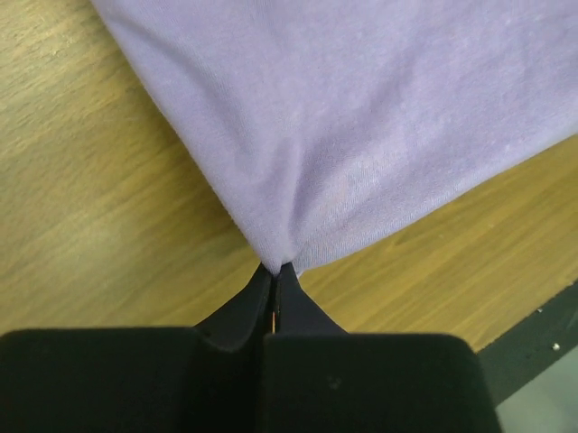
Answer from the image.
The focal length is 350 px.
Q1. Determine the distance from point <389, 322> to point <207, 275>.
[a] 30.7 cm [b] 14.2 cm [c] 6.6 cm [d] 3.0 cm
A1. [b] 14.2 cm

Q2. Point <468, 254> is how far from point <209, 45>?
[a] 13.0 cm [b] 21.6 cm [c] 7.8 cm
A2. [b] 21.6 cm

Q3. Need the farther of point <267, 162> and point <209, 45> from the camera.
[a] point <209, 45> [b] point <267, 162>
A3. [b] point <267, 162>

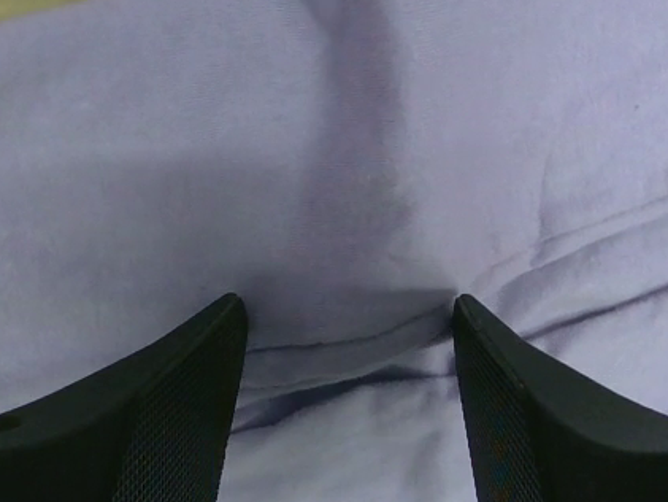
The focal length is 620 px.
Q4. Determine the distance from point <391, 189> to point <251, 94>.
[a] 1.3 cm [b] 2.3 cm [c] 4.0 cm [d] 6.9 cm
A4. [c] 4.0 cm

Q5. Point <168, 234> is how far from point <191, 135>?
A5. 2.3 cm

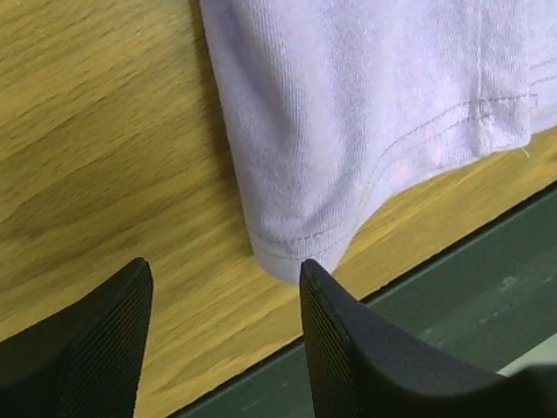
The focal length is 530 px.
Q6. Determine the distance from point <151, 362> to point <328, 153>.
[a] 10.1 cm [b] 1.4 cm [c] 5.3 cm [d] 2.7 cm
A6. [a] 10.1 cm

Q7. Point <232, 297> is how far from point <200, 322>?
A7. 1.4 cm

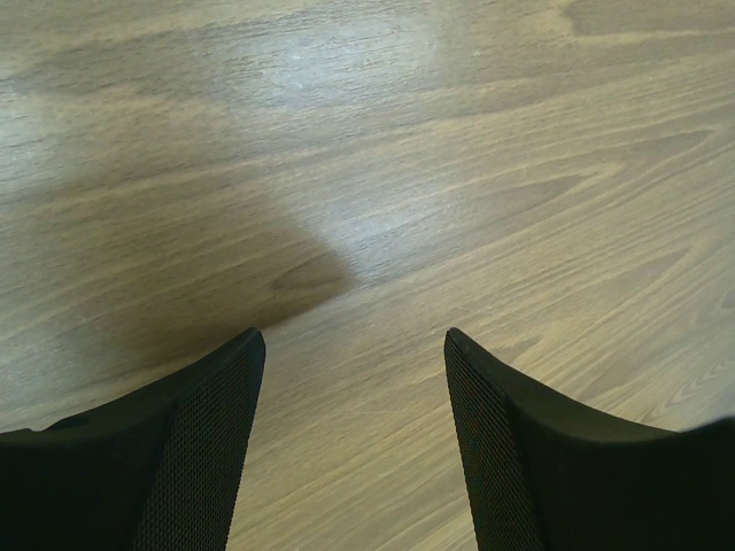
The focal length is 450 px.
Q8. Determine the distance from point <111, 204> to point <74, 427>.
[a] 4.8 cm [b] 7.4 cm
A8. [b] 7.4 cm

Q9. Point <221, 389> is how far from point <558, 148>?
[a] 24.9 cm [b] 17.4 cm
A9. [b] 17.4 cm

